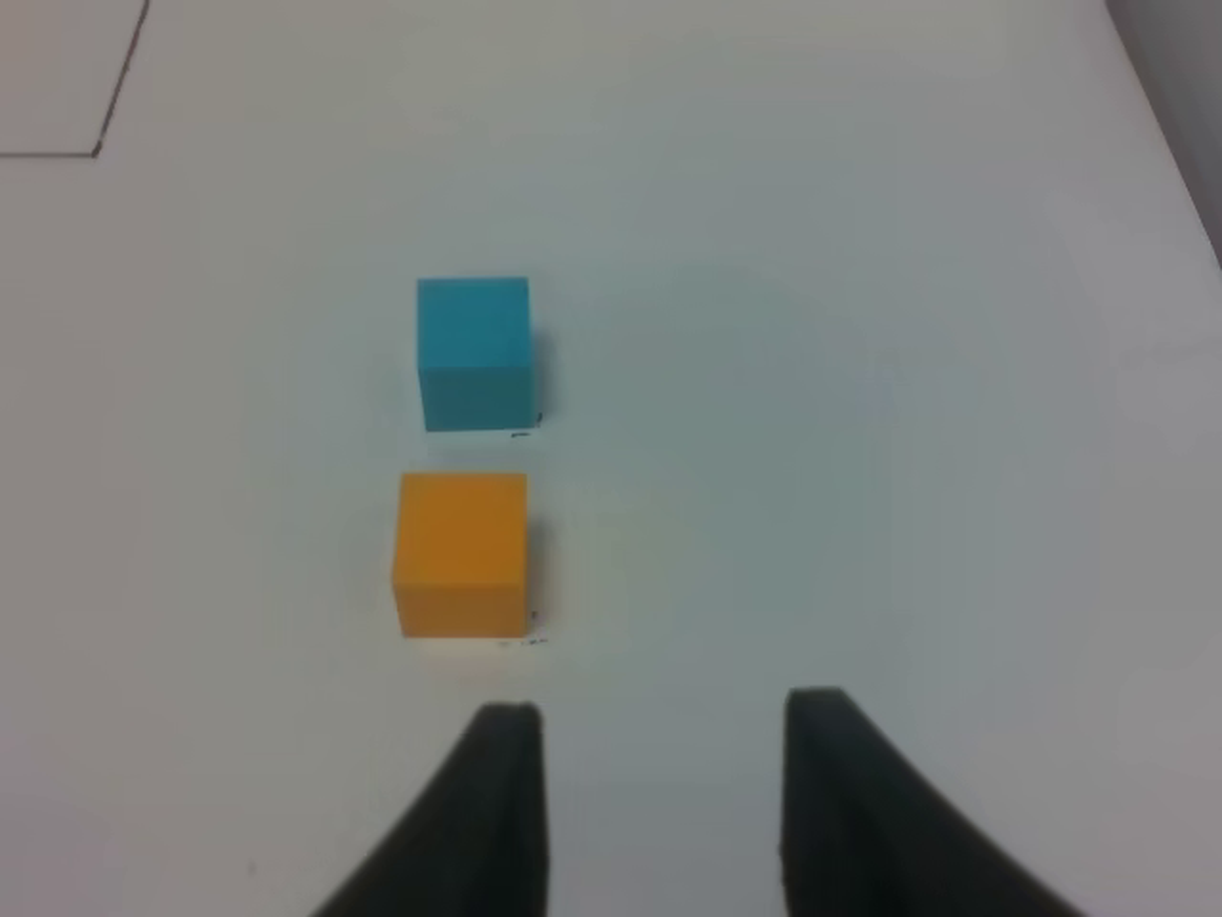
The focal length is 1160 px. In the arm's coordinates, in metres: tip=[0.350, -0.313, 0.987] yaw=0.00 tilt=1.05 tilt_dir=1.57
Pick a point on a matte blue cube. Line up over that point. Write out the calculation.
Matte blue cube: at (472, 323)
Where the gripper would land: below the picture
Gap right in the picture ≈ -0.042 m
Gap up in the picture ≈ 0.242 m
Picture right, in the arm's axes = (cos(yaw), sin(yaw)) = (cos(0.00), sin(0.00)) = (1.000, 0.000)
Picture up, in the arm's axes = (-sin(yaw), cos(yaw)) = (0.000, 1.000)
Move = gap right · picture right + gap up · picture up = -0.042 · (1.000, 0.000) + 0.242 · (0.000, 1.000) = (-0.042, 0.242) m
Target = tip + move = (0.350, -0.313) + (-0.042, 0.242) = (0.308, -0.071) m
Length of the move = √((-0.042)² + 0.242²) = 0.246 m
Lined up already (within 0.02 m)? 0.246 ≥ 0.02, so no
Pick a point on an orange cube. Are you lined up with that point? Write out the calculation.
Orange cube: at (461, 553)
Where the gripper would land: below the picture
Gap right in the picture ≈ -0.041 m
Gap up in the picture ≈ 0.149 m
Picture right, in the arm's axes = (cos(yaw), sin(yaw)) = (cos(0.00), sin(0.00)) = (1.000, 0.000)
Picture up, in the arm's axes = (-sin(yaw), cos(yaw)) = (0.000, 1.000)
Move = gap right · picture right + gap up · picture up = -0.041 · (1.000, 0.000) + 0.149 · (0.000, 1.000) = (-0.041, 0.149) m
Target = tip + move = (0.350, -0.313) + (-0.041, 0.149) = (0.309, -0.164) m
Length of the move = √((-0.041)² + 0.149²) = 0.155 m
Lined up (within 0.02 m)? 0.155 ≥ 0.02, so no
